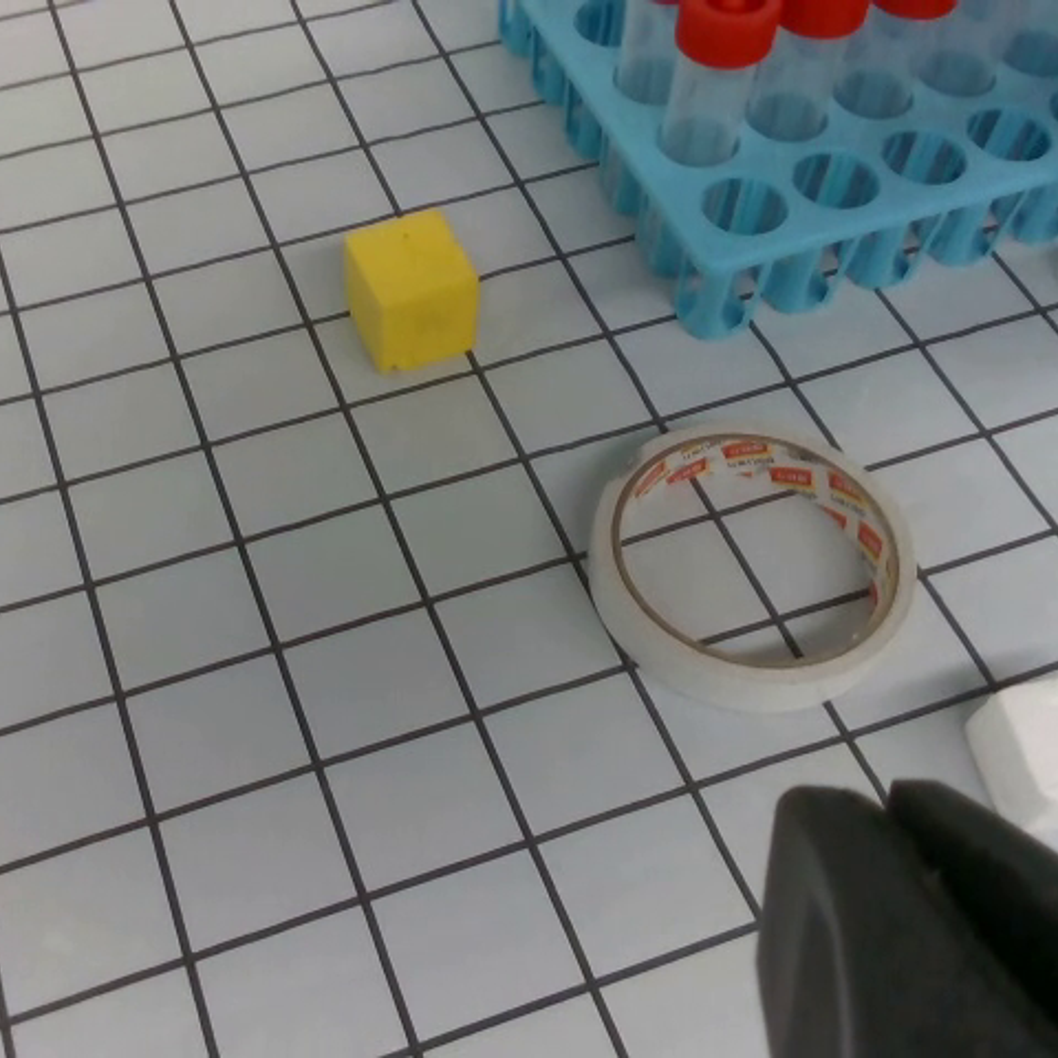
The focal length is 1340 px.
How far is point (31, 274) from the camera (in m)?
0.50
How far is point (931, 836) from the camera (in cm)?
10.1
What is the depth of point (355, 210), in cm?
51.8
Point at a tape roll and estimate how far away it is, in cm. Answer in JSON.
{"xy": [810, 468], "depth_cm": 42.1}
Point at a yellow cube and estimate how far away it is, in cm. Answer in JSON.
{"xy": [413, 285], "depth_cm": 44.4}
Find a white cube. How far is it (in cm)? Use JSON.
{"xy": [1015, 732], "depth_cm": 36.6}
